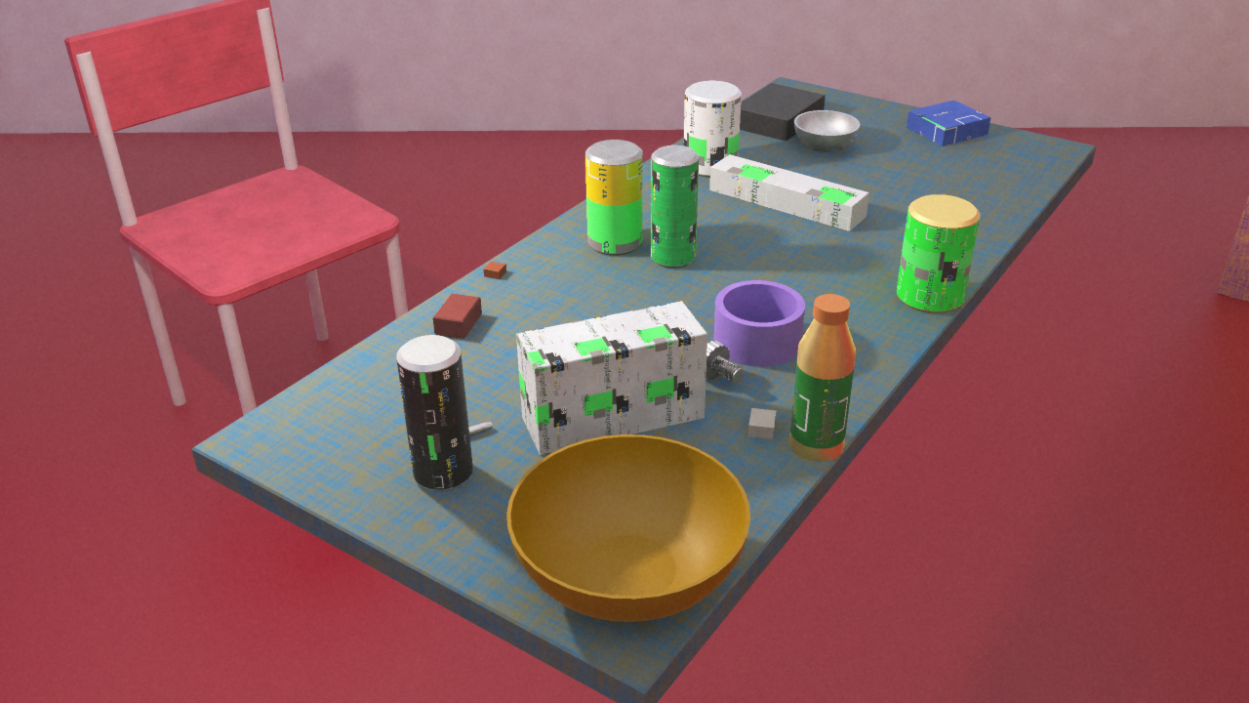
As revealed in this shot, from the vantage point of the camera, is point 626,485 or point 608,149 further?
point 608,149

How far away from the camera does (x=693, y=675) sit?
194.7 cm

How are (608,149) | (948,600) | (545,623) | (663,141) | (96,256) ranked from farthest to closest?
(663,141) > (96,256) > (948,600) > (608,149) > (545,623)

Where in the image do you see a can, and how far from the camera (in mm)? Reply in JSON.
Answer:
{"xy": [435, 411], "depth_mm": 947}

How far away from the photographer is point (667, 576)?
0.91 meters

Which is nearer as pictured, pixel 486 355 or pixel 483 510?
pixel 483 510

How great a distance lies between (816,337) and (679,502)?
0.18m

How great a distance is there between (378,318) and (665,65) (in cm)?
145.2

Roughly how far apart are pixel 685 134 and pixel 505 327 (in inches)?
17.70

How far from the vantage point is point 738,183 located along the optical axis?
57.54 inches

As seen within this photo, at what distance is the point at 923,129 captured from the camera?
1632 millimetres

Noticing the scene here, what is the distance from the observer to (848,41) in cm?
373.9

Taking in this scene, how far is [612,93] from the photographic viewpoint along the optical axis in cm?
384.0

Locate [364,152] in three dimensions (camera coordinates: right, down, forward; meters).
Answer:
(-0.861, -0.657, 3.768)

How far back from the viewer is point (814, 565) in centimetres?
216.2

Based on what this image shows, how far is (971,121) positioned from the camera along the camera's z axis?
1613 mm

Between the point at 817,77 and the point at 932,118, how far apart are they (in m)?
2.27

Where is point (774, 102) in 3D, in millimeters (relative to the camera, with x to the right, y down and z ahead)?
(219, -365, 1666)
